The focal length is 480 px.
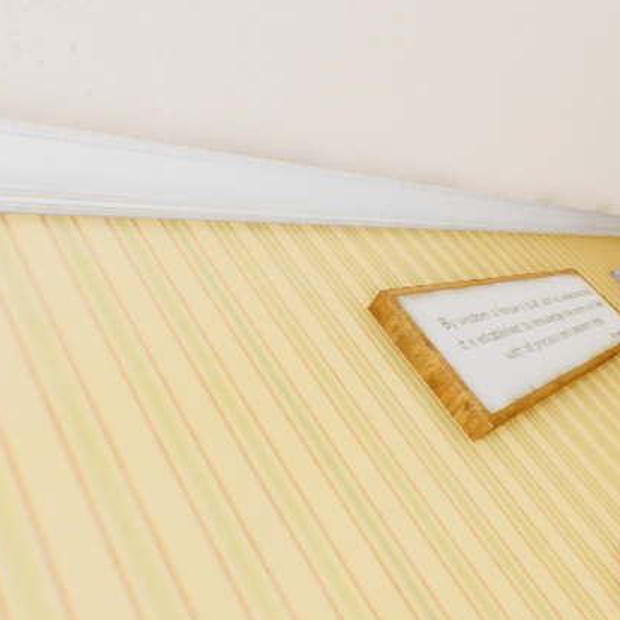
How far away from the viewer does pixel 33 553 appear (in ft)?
2.49

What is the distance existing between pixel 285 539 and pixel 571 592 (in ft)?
2.78

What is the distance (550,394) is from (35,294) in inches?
68.4

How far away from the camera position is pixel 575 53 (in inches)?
99.1

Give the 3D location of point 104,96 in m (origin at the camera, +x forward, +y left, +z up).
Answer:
(1.44, 0.56, 0.58)

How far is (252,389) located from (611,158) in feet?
13.1

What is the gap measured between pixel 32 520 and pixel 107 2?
3.90 ft

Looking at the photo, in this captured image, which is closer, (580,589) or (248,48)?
(580,589)

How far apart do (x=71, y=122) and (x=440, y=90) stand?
4.90ft

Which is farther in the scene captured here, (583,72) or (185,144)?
(583,72)

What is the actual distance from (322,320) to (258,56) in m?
0.84

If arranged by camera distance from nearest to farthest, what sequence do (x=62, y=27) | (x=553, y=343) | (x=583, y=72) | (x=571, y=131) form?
(x=62, y=27)
(x=553, y=343)
(x=583, y=72)
(x=571, y=131)

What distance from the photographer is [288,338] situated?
55.7 inches

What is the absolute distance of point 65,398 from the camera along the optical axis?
0.98 m

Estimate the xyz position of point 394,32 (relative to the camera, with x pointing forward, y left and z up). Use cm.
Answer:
(181, -31, 97)

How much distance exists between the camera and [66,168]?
1.40 meters

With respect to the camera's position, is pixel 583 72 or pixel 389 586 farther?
pixel 583 72

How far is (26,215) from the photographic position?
1.30m

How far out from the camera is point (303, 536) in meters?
0.98

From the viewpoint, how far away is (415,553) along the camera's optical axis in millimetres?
1063

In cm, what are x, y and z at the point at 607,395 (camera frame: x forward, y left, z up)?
(216, -142, -41)

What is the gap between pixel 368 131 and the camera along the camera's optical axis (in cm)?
211

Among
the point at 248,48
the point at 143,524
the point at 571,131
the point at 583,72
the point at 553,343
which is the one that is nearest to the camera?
the point at 143,524
